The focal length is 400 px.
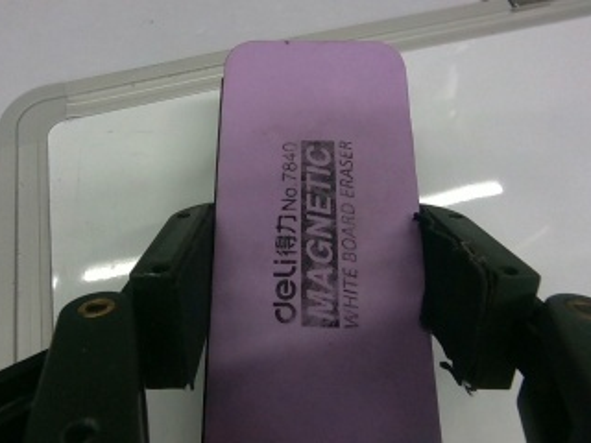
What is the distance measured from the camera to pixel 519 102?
0.154 m

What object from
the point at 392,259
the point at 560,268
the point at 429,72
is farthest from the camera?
the point at 429,72

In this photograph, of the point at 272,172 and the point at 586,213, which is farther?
the point at 586,213

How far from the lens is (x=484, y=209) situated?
0.137 meters

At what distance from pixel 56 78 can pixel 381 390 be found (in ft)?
0.570

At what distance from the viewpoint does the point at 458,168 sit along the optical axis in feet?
0.468

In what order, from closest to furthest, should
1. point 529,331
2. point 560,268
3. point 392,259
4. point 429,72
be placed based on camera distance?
point 529,331 → point 392,259 → point 560,268 → point 429,72

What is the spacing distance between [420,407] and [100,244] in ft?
0.344

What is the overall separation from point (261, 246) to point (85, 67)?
13.6 centimetres

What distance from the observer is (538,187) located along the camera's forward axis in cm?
14.1

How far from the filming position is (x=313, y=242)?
0.284 ft

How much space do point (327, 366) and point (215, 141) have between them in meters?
0.094

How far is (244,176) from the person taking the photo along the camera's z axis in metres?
0.091

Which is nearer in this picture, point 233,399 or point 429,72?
point 233,399

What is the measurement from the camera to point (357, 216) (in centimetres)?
8.9

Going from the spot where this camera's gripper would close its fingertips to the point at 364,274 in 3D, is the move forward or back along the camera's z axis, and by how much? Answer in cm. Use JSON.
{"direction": "back", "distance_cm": 2.9}

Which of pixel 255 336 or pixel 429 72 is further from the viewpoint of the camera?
pixel 429 72

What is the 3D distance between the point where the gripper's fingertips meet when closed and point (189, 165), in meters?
0.057

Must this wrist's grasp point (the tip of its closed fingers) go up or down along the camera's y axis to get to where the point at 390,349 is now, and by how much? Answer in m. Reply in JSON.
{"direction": "down", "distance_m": 0.018}

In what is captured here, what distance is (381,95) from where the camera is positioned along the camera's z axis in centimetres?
9.8

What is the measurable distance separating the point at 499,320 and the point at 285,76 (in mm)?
71

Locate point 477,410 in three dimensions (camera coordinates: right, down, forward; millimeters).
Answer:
(50, 52, 112)

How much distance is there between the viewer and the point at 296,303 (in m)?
0.083

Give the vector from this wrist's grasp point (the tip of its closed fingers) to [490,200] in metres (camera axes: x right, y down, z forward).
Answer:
(0.061, -0.015, 0.024)

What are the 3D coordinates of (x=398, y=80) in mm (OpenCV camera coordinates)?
(25, -35, 99)

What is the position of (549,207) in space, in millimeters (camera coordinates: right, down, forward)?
(85, -5, 138)
